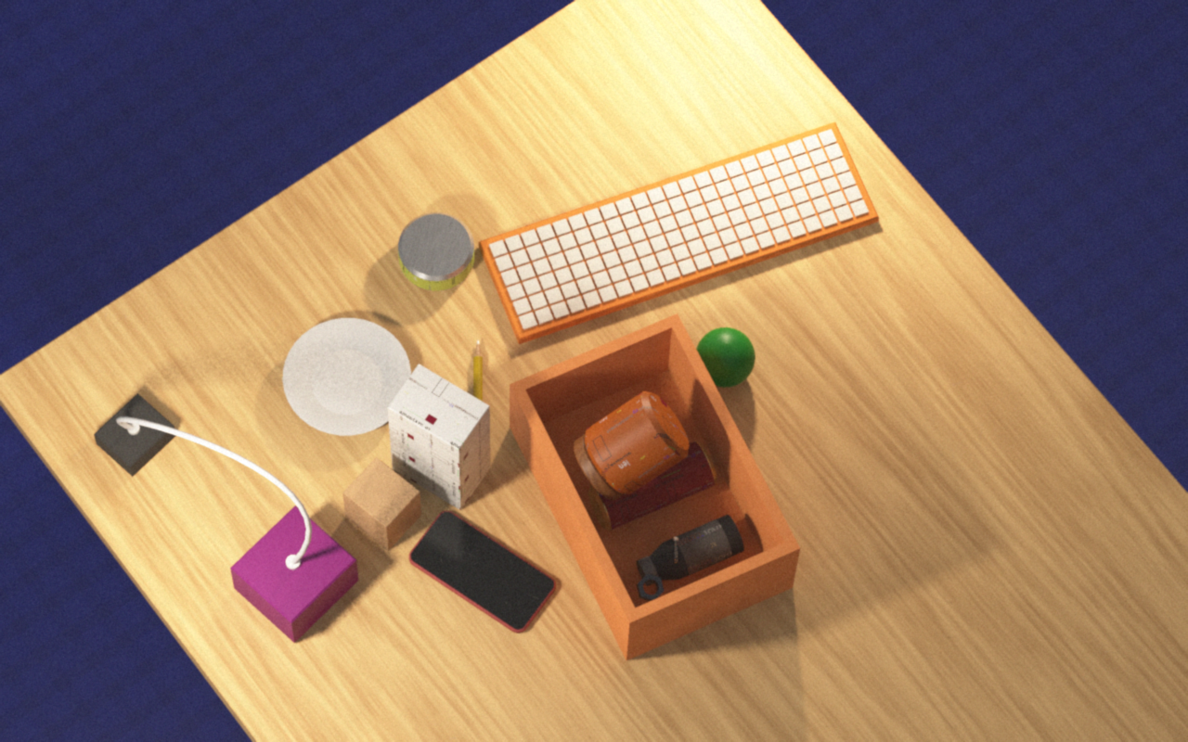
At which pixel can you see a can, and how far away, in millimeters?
[657,490], 4204 millimeters

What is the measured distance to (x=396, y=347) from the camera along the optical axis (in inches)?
169.40

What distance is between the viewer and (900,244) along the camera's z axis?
438.5cm

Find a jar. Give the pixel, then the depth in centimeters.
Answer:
(631, 446), 411.8 centimeters

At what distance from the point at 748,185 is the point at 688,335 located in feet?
0.870

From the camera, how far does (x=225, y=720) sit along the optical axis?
5051 millimetres

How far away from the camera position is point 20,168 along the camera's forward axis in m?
5.364

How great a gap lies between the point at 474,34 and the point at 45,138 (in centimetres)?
61.6

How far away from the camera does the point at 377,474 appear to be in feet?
13.729

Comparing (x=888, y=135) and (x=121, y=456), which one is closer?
(x=121, y=456)

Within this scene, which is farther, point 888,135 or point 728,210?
point 888,135

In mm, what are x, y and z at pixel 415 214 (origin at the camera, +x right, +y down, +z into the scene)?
(-202, -177, 4388)

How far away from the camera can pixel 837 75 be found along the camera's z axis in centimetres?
544.7

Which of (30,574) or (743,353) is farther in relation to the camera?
(30,574)

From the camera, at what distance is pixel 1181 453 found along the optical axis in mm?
5228

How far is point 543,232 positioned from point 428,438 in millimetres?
360

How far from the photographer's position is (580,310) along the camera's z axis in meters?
4.328

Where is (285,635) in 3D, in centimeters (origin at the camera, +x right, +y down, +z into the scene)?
(-33.2, 28.5, 418.4)

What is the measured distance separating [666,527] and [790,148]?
478 millimetres
